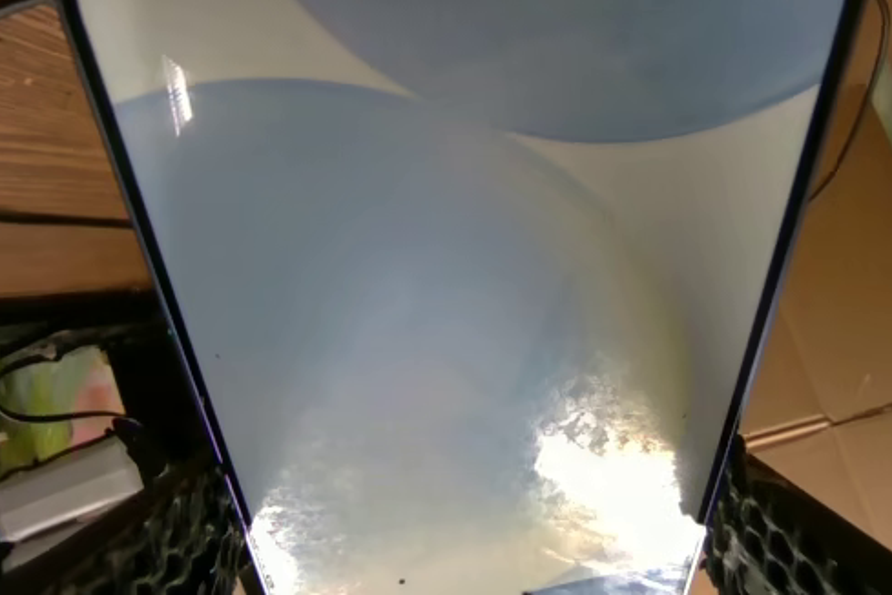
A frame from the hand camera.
how far to strafe and how far to raise or lower to aim at the phone at <464, 139> Roughly 0.002 meters left and 0.057 meters up.
